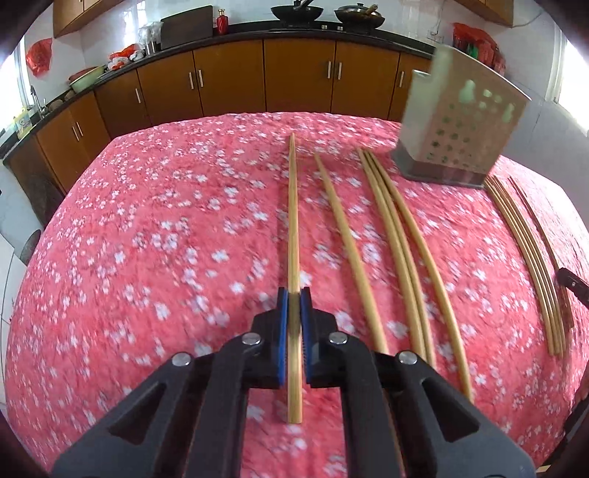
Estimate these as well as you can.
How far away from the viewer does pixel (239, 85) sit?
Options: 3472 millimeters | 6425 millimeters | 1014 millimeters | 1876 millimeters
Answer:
1014 millimeters
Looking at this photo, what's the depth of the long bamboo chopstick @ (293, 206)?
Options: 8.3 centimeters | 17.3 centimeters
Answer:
17.3 centimeters
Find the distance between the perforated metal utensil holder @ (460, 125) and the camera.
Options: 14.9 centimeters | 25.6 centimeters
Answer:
14.9 centimeters
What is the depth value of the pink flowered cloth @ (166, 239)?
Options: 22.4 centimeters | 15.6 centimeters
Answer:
15.6 centimeters
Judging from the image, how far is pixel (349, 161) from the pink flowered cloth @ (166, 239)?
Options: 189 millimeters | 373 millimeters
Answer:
189 millimeters
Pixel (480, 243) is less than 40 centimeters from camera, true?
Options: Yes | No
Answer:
Yes
